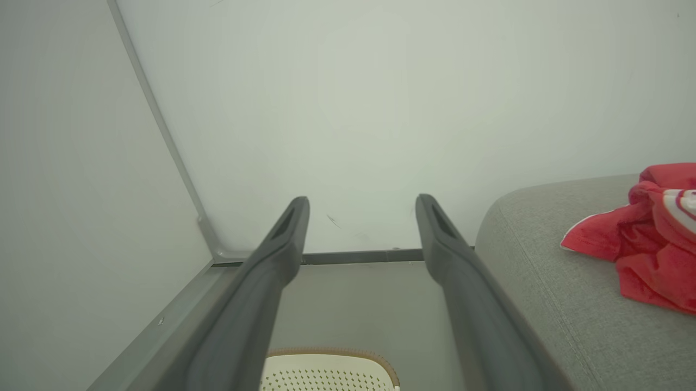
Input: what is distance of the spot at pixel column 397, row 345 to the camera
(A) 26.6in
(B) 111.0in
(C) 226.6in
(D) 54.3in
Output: A
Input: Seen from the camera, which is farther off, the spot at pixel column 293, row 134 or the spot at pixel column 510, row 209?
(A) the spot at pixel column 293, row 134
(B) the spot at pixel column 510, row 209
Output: A
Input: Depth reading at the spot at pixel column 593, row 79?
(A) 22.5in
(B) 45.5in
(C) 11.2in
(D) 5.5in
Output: A
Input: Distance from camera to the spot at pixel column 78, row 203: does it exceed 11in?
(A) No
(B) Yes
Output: B
